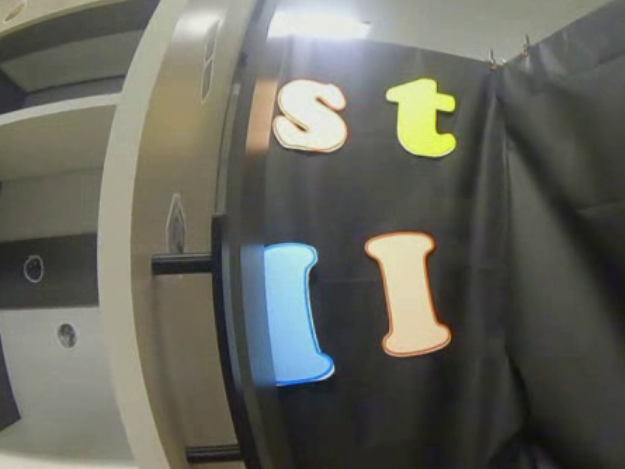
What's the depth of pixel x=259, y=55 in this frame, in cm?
About 44 cm
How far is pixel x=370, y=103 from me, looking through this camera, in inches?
About 45 in
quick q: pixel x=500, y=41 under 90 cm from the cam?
No
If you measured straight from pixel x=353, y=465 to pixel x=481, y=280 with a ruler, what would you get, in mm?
About 595 mm
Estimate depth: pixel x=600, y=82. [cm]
About 78 cm
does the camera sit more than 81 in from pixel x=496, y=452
No
